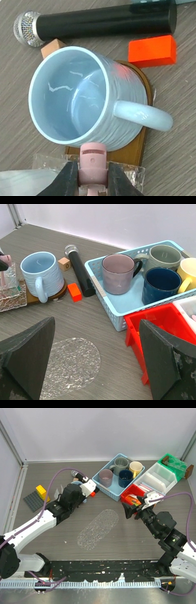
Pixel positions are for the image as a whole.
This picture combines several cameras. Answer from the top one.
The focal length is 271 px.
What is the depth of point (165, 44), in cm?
29.6
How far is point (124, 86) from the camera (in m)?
0.248
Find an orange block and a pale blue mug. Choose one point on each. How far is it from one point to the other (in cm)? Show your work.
Orange block: at (151, 50), depth ≈ 30.3 cm
Pale blue mug: at (81, 100), depth ≈ 33.1 cm
Gap across the image ≈ 9.6 cm
Depth gap = 33.1 − 30.3 = 2.8 cm
Distance = √(gap across the image² + depth gap²) = √(9.6² + 2.8²) = 10.0 cm
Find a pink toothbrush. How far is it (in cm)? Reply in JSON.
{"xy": [93, 163], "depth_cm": 13.2}
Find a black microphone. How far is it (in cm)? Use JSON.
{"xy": [100, 21], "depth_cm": 32.9}
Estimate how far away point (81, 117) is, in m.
0.330
